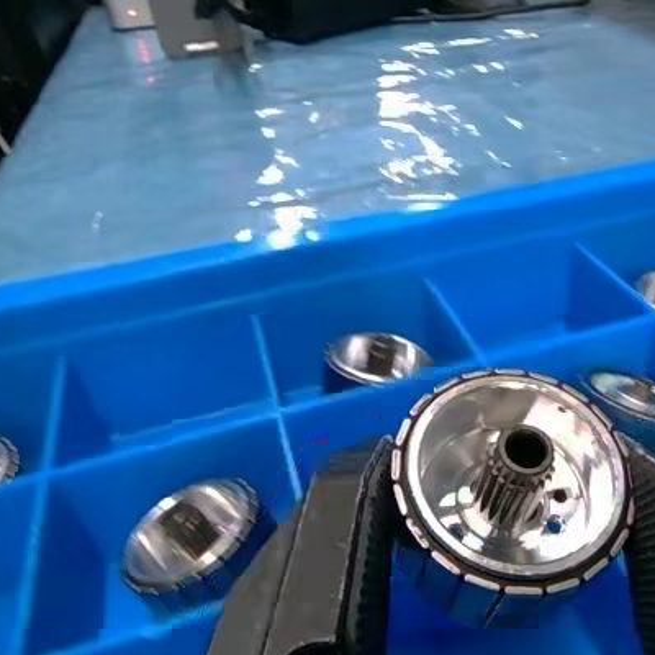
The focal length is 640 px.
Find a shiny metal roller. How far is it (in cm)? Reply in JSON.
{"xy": [508, 470], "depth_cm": 8.5}
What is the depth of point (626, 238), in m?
0.21
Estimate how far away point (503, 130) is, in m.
0.43
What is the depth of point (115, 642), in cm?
11.2
